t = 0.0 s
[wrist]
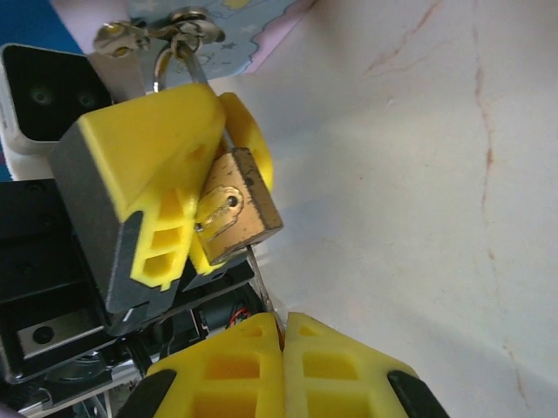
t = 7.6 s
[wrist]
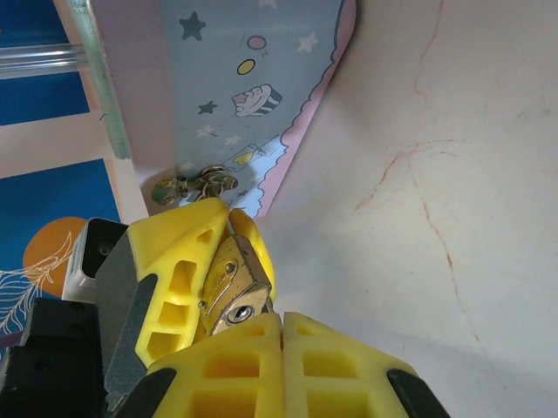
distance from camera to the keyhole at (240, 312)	0.116 meters
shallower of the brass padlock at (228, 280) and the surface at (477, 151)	the surface at (477, 151)
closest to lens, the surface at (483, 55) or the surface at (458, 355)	the surface at (483, 55)
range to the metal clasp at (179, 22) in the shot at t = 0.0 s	0.098 meters
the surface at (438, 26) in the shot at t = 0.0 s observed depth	0.073 meters
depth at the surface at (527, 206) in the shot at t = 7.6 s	0.075 meters
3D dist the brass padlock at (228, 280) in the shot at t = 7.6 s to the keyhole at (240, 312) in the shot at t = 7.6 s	0.011 meters
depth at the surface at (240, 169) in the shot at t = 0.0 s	0.091 meters
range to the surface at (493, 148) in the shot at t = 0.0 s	0.070 meters
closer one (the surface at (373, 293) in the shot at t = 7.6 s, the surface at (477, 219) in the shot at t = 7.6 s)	the surface at (477, 219) in the shot at t = 7.6 s
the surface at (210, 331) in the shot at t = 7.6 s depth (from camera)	0.116 meters
